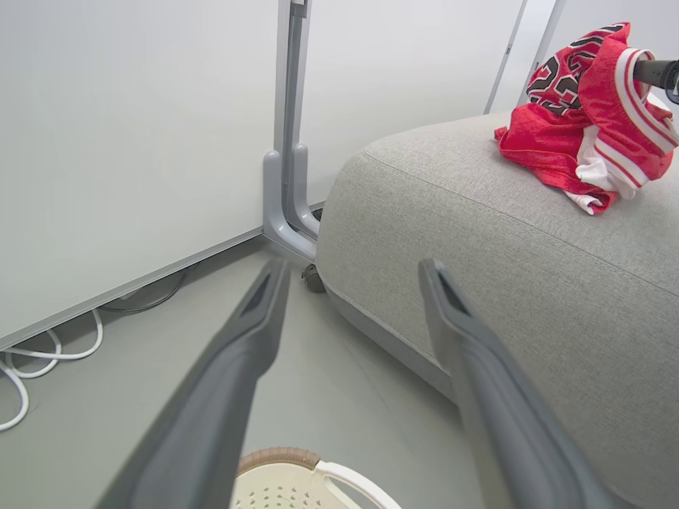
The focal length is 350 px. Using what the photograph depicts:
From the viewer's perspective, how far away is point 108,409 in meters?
0.48

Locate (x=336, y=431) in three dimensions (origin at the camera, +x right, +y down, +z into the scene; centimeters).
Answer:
(-0.4, 24.9, 49.3)

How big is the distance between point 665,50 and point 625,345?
120.7 centimetres

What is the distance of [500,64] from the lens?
1.29m

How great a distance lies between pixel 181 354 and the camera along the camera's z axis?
56.8cm

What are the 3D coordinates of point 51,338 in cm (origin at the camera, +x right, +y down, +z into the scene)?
(-44.3, 12.9, 55.3)

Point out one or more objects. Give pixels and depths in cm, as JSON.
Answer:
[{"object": "clothing", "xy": [544, 138], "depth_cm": 38.3}]

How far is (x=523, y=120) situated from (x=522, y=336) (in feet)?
0.83

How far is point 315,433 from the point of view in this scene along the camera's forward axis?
48.9 centimetres

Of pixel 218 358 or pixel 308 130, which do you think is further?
pixel 308 130

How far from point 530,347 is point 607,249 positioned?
12.3 centimetres

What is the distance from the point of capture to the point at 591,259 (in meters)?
0.31

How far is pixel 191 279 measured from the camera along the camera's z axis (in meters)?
0.71

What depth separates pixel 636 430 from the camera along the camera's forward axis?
29.9 centimetres

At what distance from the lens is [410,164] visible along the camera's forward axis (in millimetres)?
431

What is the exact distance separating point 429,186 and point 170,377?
463 mm

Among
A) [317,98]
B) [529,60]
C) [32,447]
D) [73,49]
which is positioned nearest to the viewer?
[73,49]

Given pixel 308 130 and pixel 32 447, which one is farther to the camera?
pixel 308 130
